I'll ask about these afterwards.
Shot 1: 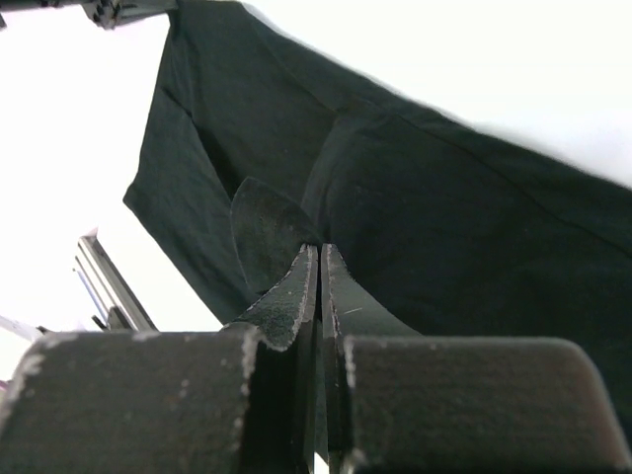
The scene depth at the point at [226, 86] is 43.6 centimetres.
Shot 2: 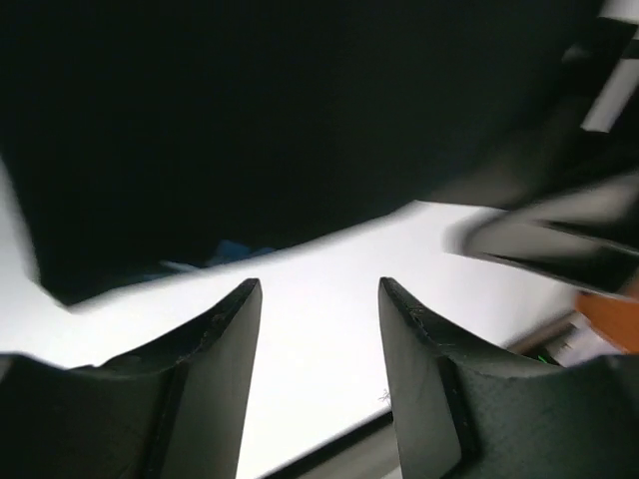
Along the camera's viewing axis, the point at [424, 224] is 21.8 centimetres out.
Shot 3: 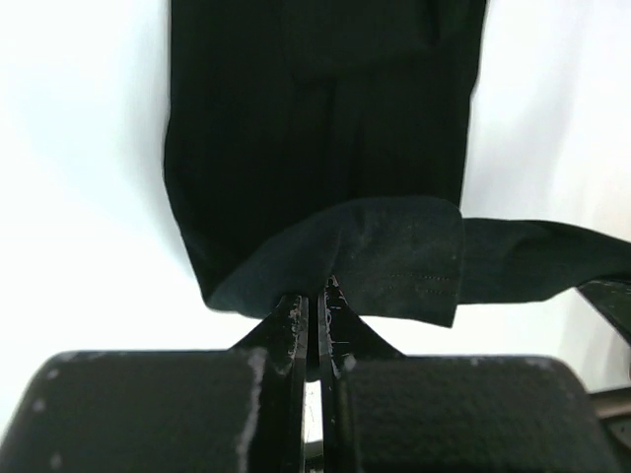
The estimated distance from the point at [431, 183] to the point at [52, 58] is 28.2 centimetres.
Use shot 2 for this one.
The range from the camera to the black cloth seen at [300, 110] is 13.9 centimetres.
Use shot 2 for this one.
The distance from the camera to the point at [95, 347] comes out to 15.3 centimetres.
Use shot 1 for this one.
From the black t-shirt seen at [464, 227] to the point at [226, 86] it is 31.6 centimetres.
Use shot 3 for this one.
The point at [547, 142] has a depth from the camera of 35.7 centimetres.
